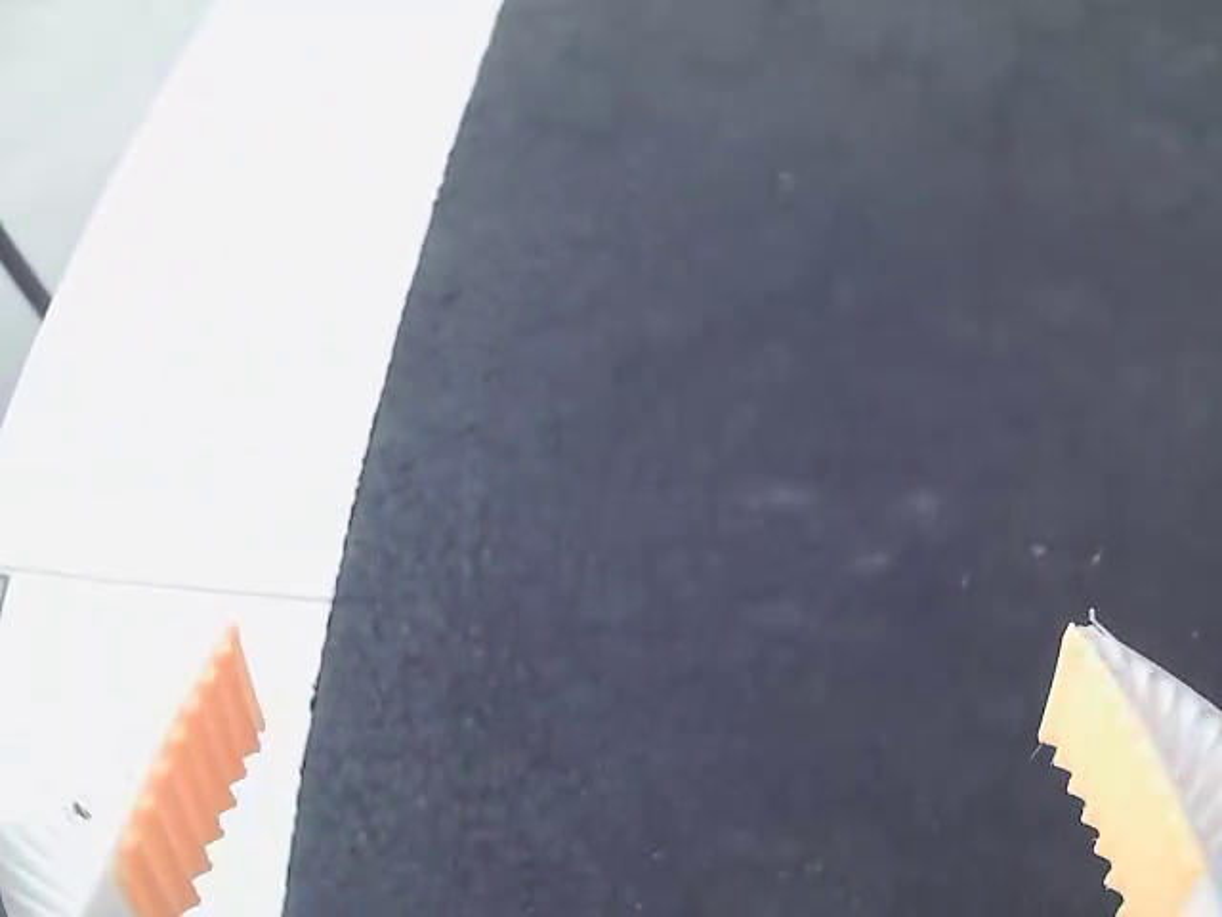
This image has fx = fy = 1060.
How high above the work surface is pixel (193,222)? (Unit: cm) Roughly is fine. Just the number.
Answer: 0
